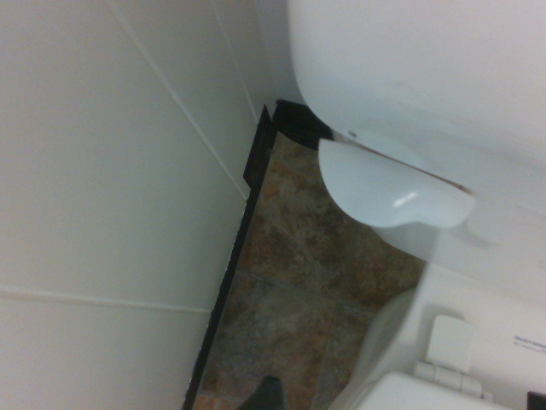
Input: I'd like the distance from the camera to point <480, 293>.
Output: approx. 0.435 meters
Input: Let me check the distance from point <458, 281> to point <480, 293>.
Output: approx. 0.020 meters
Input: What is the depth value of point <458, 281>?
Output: approx. 0.439 meters
